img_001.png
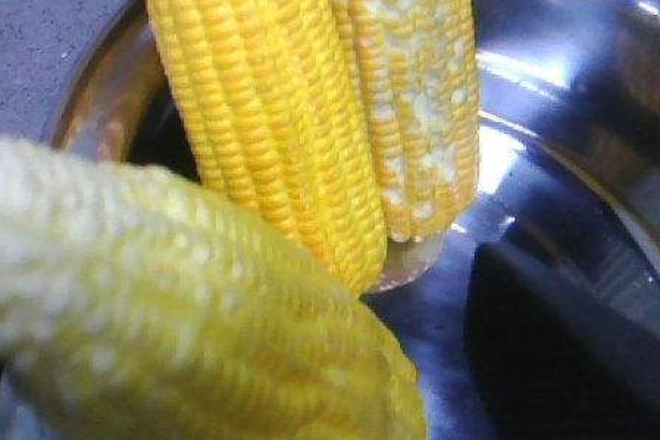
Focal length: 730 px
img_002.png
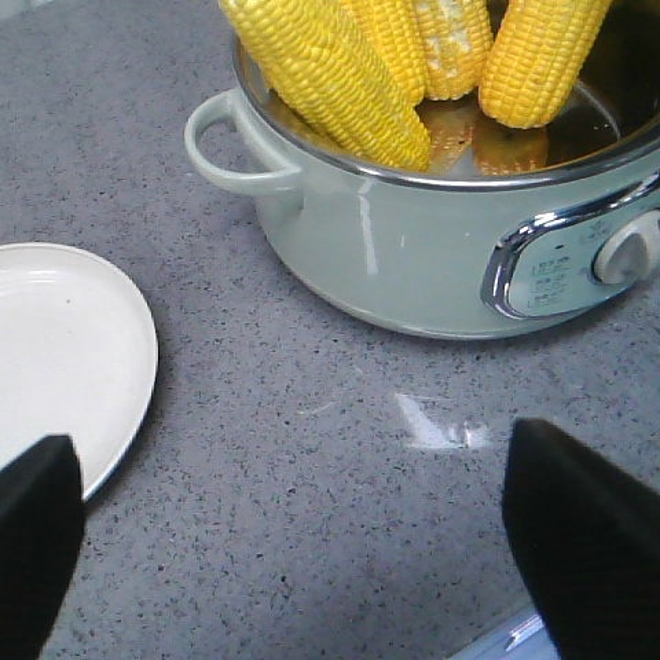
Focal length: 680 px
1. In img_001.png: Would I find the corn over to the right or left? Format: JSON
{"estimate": "left"}
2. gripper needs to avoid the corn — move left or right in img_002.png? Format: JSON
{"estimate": "left"}
